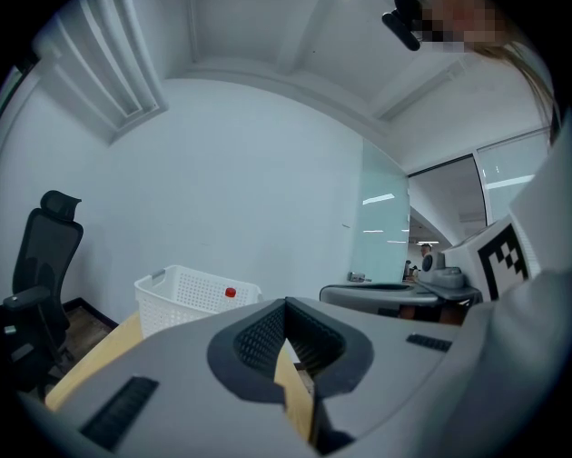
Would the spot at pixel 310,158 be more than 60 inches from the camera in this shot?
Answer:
no
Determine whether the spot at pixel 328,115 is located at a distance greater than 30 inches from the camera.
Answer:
yes
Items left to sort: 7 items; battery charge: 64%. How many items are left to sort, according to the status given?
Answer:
There are 7 items left to sort.
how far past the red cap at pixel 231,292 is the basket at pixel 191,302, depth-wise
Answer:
2.7 inches
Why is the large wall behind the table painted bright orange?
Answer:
It is not orange; the wall is white.
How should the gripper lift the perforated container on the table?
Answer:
Grip its rim and lift gently.
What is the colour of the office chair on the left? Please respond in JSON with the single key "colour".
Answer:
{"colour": "black"}
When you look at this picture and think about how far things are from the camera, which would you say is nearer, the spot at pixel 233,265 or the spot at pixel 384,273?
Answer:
the spot at pixel 233,265
